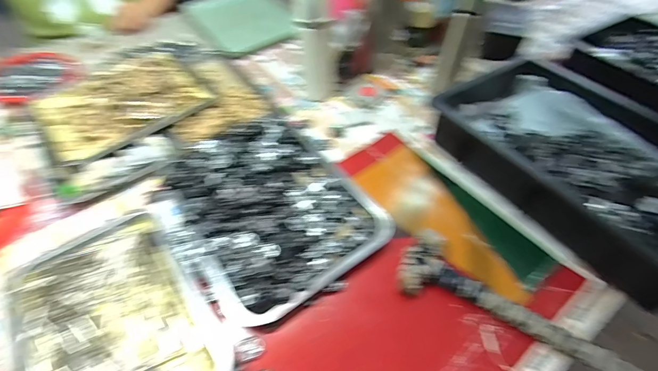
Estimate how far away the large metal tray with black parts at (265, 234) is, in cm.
54.1
